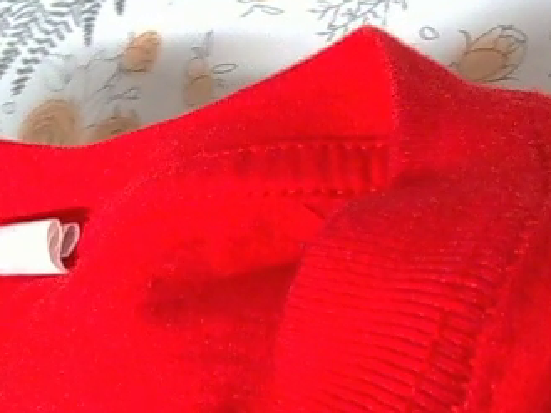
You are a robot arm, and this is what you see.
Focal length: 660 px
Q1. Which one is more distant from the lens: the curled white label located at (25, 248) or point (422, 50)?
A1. point (422, 50)

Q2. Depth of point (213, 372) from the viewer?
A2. about 97 millimeters

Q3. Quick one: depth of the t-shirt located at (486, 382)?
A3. about 60 millimeters

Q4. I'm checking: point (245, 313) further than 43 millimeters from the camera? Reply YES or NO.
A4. YES

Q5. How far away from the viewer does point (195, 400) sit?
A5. about 97 millimeters

